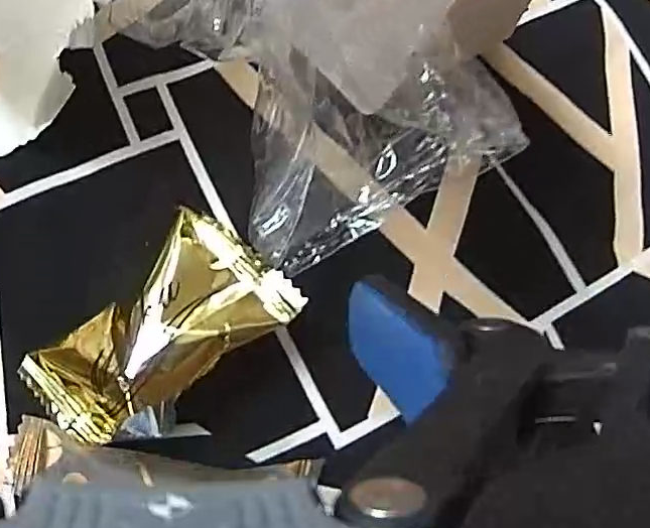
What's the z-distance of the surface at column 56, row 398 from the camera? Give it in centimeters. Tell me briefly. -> Roughly 17.0 centimetres.
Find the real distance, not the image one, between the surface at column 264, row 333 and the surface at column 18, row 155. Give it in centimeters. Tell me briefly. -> Straight line: 8.5 centimetres.
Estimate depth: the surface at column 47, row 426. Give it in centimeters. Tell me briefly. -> About 17.7 centimetres from the camera.
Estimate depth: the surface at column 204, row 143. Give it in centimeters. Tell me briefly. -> It's about 20.3 centimetres away.
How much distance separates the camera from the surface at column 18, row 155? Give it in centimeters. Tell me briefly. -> It's about 19.3 centimetres away.
